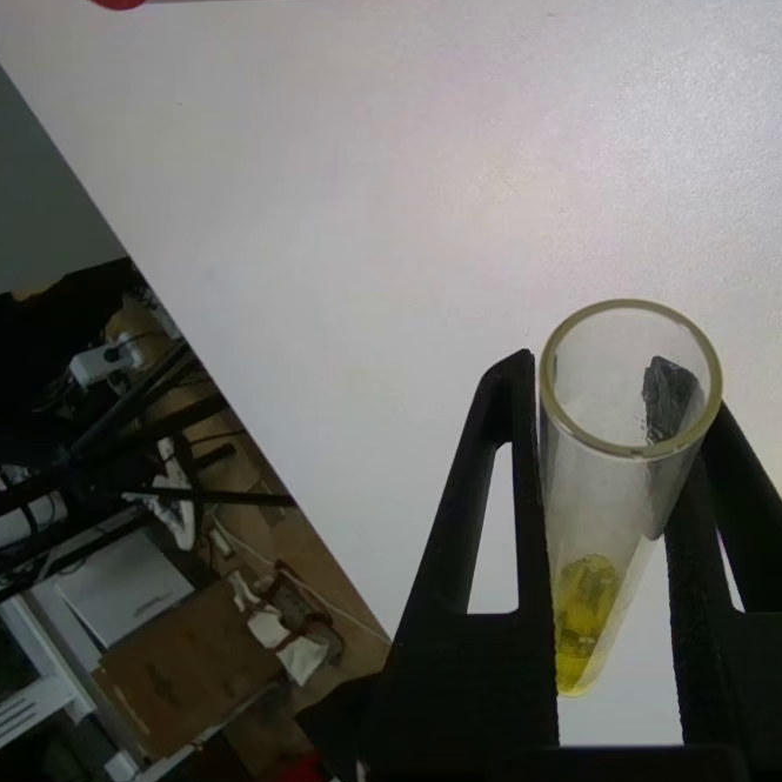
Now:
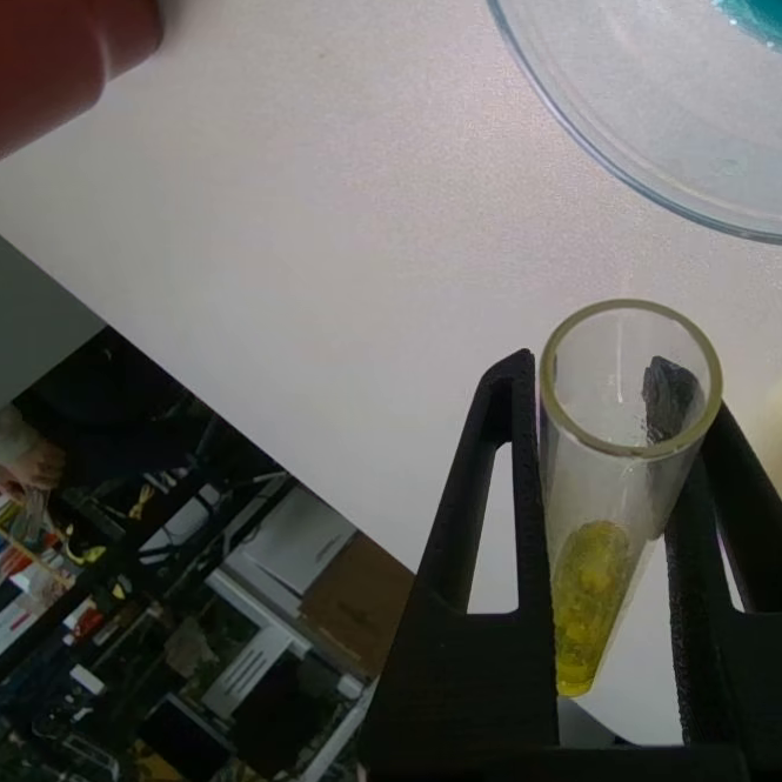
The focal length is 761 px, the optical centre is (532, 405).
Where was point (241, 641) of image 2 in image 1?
[6, 690]
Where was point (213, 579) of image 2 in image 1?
[8, 606]
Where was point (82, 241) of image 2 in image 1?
[152, 148]
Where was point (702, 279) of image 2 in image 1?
out of view
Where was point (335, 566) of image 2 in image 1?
[153, 626]
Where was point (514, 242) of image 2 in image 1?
[661, 216]
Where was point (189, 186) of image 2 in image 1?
[327, 110]
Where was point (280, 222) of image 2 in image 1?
[413, 162]
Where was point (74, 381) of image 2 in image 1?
out of view
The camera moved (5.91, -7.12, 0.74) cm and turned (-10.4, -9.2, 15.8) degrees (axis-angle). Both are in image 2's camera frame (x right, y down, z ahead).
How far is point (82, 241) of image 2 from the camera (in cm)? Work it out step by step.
Match in image 1: (152, 148)
Lens distortion: small
Corrected for the turn = (152, 148) rotated by (10.4, 9.2, -15.8) degrees = (202, 110)
Shift in y = 110 - 241 = -131 px
Pixels from centre = 110 - 405 = -295 px
Depth = (focal length * move down - pixels from centre * move ahead) / shift = (761 * (-7.12) - (-295) * 0.74) / (-131) = (-5418.32 - (-218.3)) / (-131) = -5200.02 / (-131) = 39.7 cm
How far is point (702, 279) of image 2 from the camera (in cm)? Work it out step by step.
Match in image 1: out of view, so can't triangulate
Estimated depth ~ 18.3 cm
